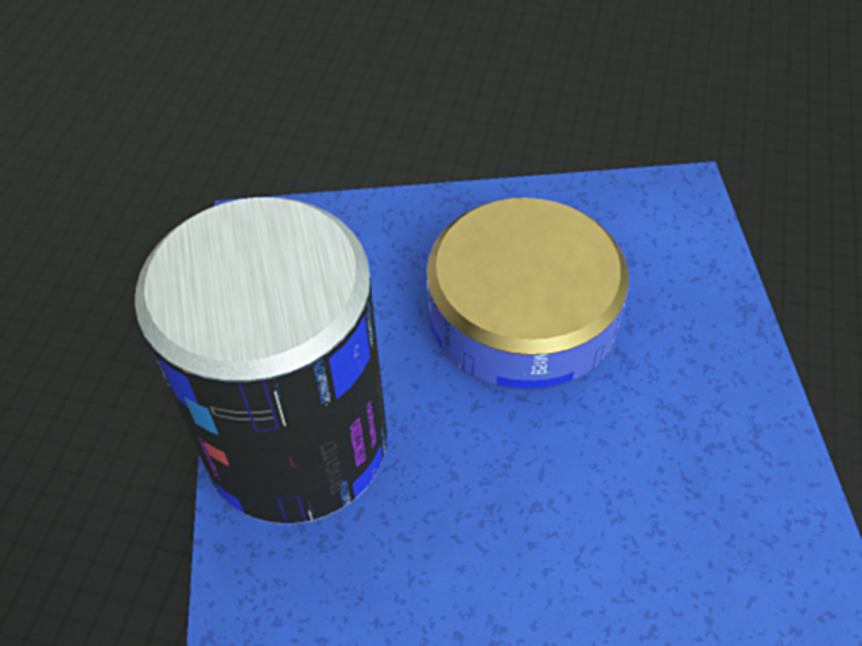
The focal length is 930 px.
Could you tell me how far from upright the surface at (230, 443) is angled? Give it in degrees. approximately 0 degrees
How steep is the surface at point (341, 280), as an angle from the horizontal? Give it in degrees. approximately 0 degrees
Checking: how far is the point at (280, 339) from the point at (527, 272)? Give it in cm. approximately 14.2 centimeters
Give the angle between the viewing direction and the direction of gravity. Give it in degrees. approximately 36 degrees
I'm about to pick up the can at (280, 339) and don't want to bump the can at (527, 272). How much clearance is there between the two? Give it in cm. approximately 3.6 centimeters
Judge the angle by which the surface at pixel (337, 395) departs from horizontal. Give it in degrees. approximately 90 degrees
